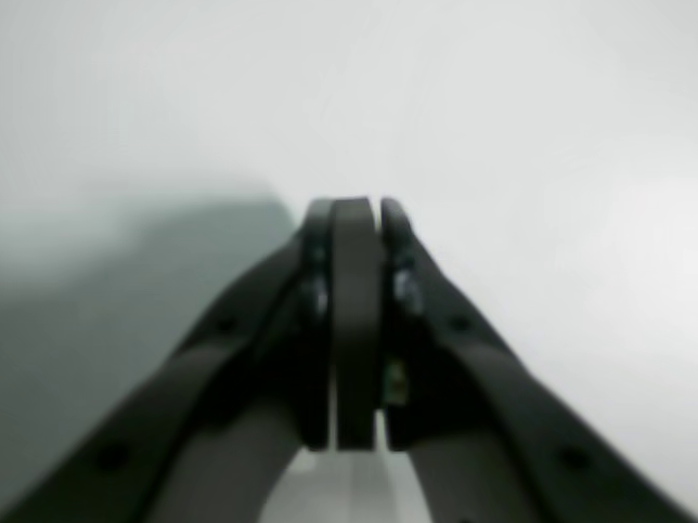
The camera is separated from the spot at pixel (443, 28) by 5.4 in.
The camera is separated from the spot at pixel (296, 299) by 3.6 in.
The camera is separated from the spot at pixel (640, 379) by 5.5 in.
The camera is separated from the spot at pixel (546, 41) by 5.3 in.
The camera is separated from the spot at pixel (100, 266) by 5.7 in.
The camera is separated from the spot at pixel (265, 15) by 5.5 in.
